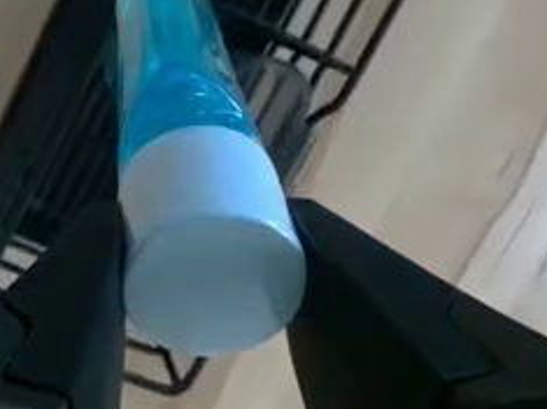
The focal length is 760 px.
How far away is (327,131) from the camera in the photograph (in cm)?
33.5

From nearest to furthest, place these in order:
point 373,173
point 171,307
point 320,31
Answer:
point 171,307 → point 320,31 → point 373,173

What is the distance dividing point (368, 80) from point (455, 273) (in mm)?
110

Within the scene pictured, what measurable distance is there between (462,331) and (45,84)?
238 millimetres

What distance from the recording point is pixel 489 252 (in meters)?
0.388

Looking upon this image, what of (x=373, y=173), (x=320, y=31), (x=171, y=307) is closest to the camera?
(x=171, y=307)

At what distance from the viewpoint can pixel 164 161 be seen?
9.8cm

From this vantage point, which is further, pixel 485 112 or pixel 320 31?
pixel 485 112

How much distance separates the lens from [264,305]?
95mm

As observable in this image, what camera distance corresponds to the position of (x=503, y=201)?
1.242 ft

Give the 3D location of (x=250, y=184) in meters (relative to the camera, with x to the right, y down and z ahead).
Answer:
(-0.003, -0.003, 0.095)

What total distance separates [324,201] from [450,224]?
2.57 inches

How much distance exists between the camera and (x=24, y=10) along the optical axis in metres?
0.273

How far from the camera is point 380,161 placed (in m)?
0.350

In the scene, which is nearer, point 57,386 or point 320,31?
point 57,386

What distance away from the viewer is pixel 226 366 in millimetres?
367

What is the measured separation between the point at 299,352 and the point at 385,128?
25.3cm

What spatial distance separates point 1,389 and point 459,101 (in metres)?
0.317

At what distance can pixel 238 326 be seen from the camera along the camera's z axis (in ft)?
0.314

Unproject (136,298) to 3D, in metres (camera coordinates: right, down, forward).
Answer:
(-0.017, 0.011, 0.091)

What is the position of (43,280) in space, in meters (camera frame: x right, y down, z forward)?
(-0.024, 0.008, 0.076)

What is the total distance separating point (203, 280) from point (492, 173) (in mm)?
301
